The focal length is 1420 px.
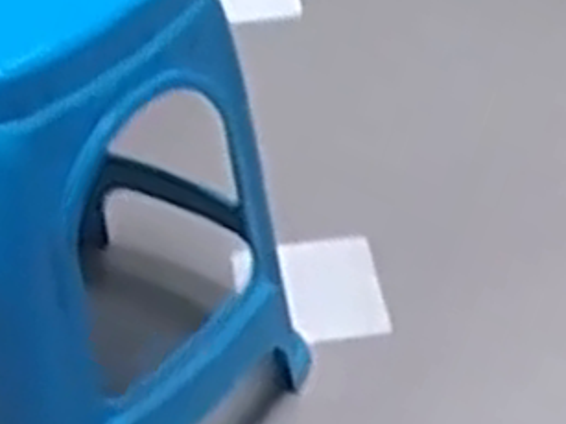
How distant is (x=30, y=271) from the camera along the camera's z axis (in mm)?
1029

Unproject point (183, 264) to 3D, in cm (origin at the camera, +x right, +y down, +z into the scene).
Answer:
(-11.1, 5.8, 156.5)

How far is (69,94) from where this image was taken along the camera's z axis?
991 millimetres

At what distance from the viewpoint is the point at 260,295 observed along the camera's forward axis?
121.3 centimetres

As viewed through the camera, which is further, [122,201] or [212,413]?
[122,201]

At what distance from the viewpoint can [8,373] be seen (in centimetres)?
104.9

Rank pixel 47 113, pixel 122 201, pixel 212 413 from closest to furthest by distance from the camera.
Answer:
pixel 47 113 < pixel 212 413 < pixel 122 201

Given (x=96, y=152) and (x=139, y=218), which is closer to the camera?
(x=96, y=152)

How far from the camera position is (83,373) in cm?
108.2

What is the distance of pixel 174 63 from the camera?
1.041m

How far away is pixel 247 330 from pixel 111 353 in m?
0.386

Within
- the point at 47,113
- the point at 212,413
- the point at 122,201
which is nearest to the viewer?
the point at 47,113

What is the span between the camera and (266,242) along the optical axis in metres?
1.201

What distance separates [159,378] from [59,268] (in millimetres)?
146

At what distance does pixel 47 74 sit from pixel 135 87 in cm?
7.1

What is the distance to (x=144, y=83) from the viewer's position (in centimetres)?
102.9

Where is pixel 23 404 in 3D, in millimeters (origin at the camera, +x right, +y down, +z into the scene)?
(-196, 146, 1062)

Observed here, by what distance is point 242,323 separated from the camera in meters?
1.192

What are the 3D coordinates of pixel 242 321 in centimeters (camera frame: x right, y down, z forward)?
(-3.4, 9.2, 118.8)

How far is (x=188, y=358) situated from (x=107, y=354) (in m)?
0.417

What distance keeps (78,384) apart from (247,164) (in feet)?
0.766

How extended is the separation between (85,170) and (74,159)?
13 mm

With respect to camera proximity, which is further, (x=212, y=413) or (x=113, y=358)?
(x=113, y=358)
